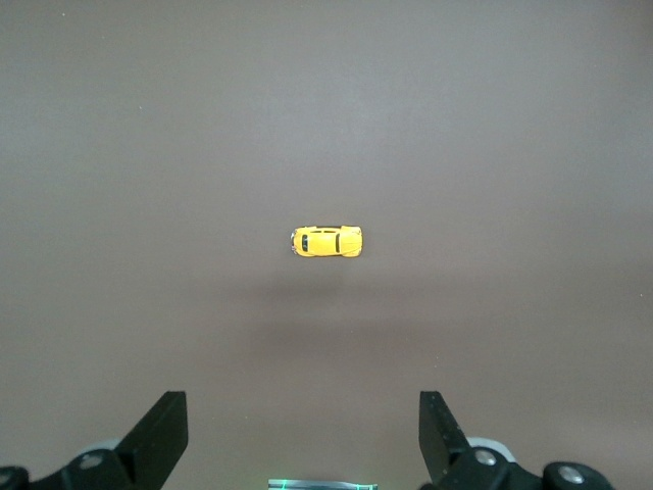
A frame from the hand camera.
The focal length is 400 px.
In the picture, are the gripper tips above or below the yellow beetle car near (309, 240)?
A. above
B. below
B
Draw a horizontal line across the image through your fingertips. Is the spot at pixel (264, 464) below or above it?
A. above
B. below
B
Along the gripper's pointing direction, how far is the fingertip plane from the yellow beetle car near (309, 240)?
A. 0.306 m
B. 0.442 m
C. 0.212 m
B
